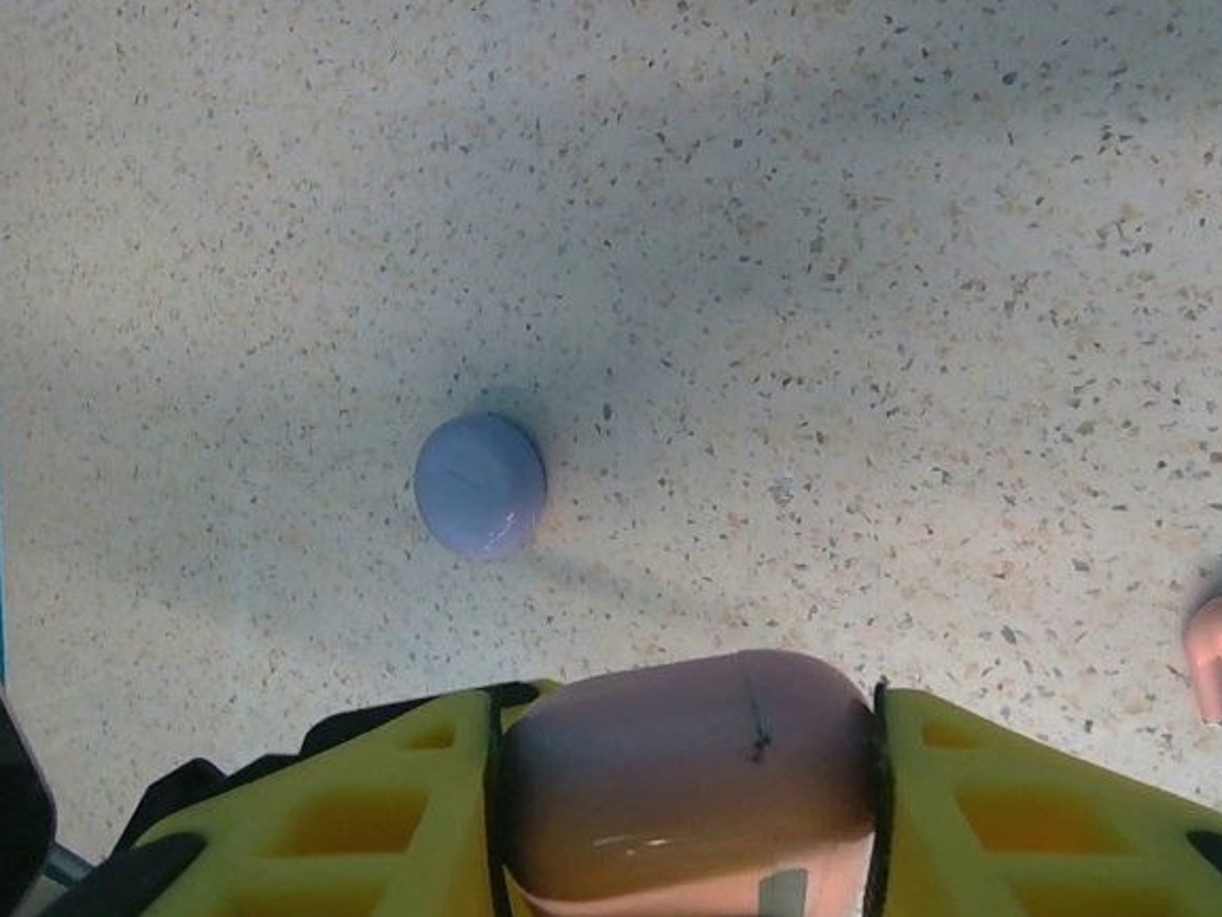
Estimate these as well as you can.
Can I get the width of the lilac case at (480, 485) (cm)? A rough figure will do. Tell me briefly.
Somewhere near 5 centimetres.
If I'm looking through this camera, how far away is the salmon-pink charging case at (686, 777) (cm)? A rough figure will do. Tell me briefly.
About 8 centimetres.
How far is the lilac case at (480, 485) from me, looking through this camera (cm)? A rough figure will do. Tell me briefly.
Maybe 27 centimetres.
